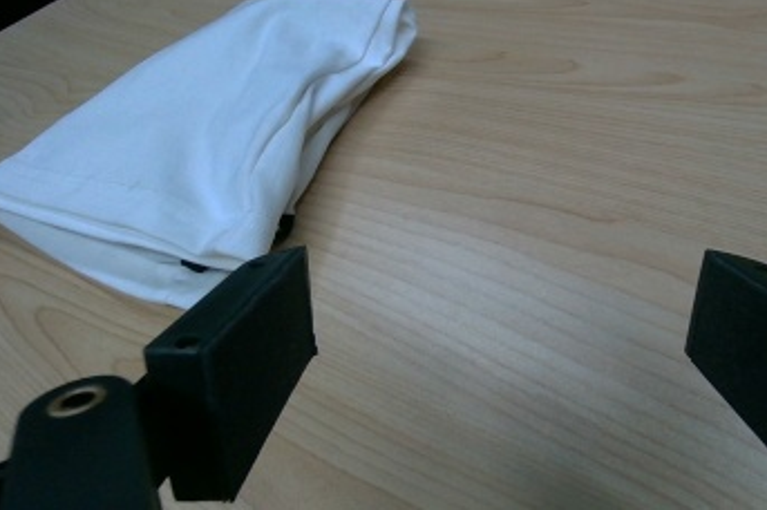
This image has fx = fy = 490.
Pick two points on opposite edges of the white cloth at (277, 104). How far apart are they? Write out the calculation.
Actual size ≈ 20.9 cm
Edges: (60, 258), (409, 12)
Size in the image = √((409 - 60)² + (258 - 12)²) = 427 px
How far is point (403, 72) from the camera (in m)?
0.275
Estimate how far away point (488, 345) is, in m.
0.160
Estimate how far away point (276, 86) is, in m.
0.226
